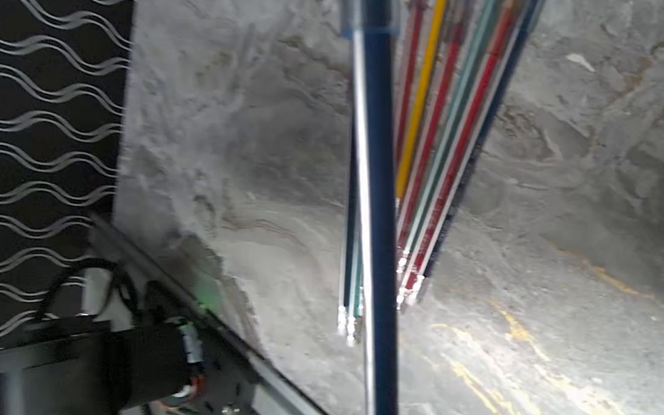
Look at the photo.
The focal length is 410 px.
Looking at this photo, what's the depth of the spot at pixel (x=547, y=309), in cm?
Looks like 18cm.

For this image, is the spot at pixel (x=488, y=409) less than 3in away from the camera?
no

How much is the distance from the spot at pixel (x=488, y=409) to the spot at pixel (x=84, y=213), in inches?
Somewhere around 23in.

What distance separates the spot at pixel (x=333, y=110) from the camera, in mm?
Depth: 295mm.

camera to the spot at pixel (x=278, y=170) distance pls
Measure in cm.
Maybe 34cm.

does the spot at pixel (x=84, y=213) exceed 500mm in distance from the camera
yes

